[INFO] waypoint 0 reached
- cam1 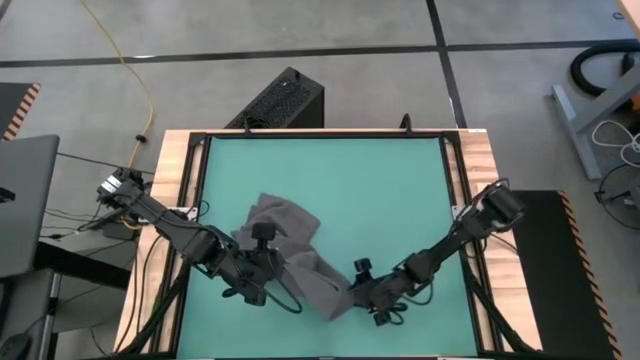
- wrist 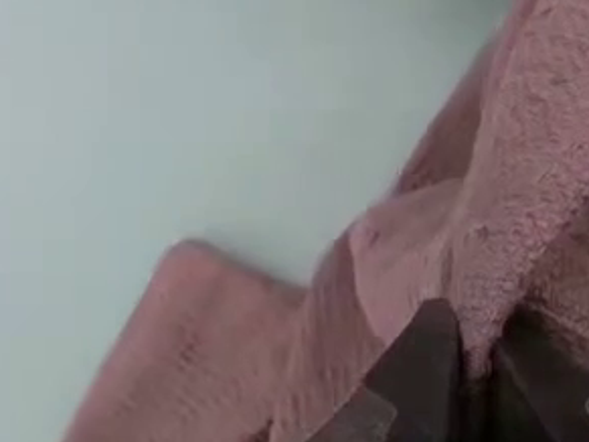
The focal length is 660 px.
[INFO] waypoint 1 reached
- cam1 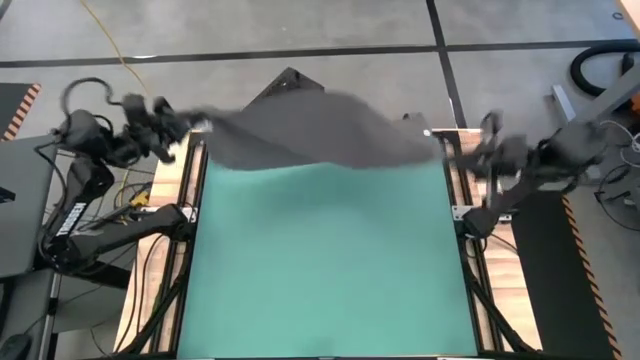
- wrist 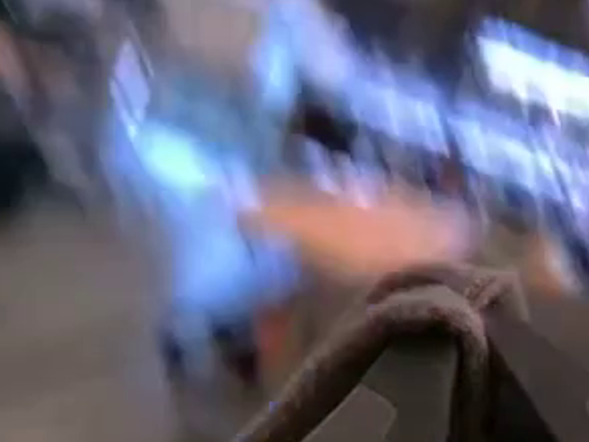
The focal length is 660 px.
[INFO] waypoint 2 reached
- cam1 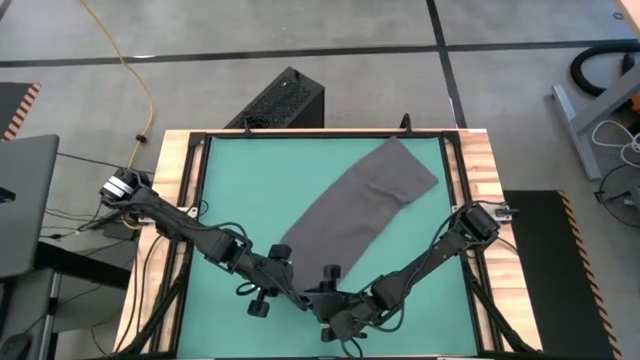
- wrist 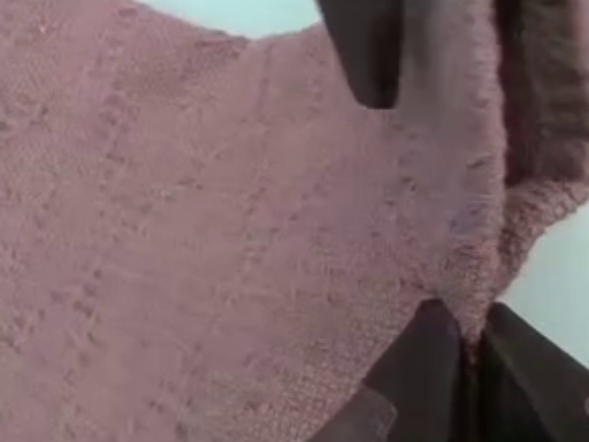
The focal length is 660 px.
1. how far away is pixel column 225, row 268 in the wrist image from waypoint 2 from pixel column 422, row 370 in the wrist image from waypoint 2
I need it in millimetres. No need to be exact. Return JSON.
{"value_mm": 145}
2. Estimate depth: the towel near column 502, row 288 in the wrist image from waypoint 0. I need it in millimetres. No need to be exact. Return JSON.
{"value_mm": 93}
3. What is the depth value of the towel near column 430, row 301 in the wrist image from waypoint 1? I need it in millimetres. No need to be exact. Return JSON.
{"value_mm": 88}
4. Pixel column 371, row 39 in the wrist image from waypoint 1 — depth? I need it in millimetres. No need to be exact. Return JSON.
{"value_mm": 3648}
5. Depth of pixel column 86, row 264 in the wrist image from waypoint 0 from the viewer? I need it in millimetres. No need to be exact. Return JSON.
{"value_mm": 427}
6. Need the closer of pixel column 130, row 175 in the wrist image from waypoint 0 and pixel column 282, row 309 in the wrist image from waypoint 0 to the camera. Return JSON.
{"value": "pixel column 282, row 309 in the wrist image from waypoint 0"}
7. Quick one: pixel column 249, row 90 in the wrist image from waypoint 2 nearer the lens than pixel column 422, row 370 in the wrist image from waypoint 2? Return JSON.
{"value": false}
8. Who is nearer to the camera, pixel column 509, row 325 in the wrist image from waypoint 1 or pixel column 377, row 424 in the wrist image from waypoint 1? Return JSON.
{"value": "pixel column 377, row 424 in the wrist image from waypoint 1"}
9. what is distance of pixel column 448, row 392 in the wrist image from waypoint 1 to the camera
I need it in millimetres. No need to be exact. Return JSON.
{"value_mm": 72}
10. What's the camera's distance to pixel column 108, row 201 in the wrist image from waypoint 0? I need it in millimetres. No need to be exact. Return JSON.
{"value_mm": 434}
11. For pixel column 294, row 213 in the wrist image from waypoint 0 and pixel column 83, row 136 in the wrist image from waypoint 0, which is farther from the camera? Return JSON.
{"value": "pixel column 83, row 136 in the wrist image from waypoint 0"}
